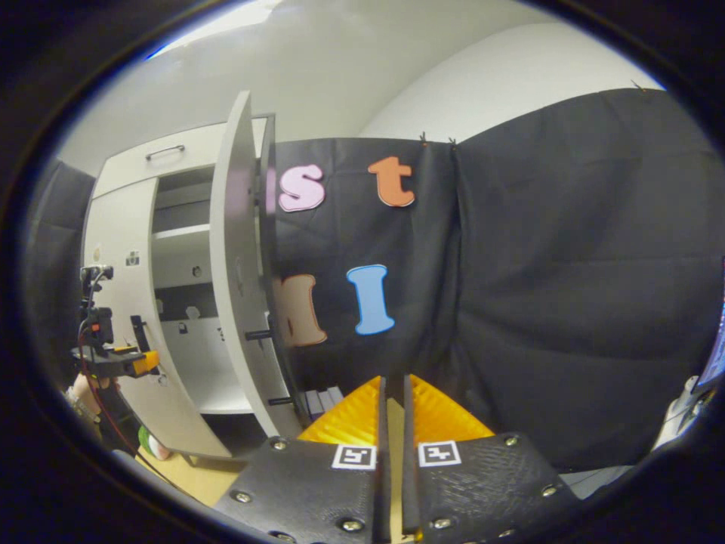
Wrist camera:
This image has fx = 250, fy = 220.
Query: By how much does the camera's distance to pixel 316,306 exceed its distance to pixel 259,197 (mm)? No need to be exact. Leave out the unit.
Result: 417
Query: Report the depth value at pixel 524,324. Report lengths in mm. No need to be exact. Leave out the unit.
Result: 609
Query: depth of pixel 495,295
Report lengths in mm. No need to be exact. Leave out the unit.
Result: 732
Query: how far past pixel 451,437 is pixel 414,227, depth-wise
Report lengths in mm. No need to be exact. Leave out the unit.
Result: 811
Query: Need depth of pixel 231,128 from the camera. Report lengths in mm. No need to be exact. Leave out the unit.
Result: 195
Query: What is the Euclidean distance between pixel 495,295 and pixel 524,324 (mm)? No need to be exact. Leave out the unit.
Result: 160
